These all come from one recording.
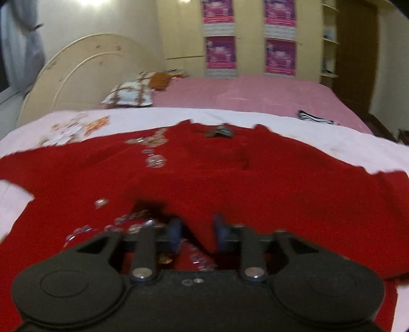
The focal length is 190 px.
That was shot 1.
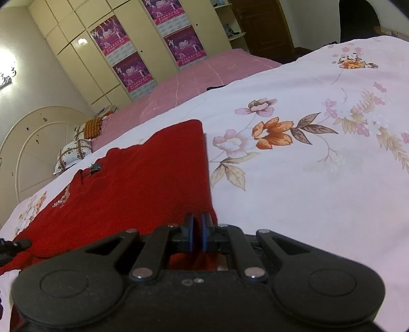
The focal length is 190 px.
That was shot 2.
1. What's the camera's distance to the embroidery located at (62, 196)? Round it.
roughly 0.3 m
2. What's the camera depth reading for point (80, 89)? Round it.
roughly 2.1 m
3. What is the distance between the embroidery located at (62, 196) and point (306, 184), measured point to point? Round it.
roughly 0.4 m
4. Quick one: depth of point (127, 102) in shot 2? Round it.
roughly 2.4 m
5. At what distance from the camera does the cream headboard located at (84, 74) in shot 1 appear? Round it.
roughly 1.1 m
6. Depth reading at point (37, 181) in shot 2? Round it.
roughly 1.1 m
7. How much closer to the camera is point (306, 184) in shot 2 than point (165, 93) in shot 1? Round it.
1.3 m
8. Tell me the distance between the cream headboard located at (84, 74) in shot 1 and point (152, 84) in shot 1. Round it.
roughly 0.6 m
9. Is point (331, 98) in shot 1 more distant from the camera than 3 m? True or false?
false
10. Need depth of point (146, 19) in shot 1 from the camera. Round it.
roughly 1.6 m
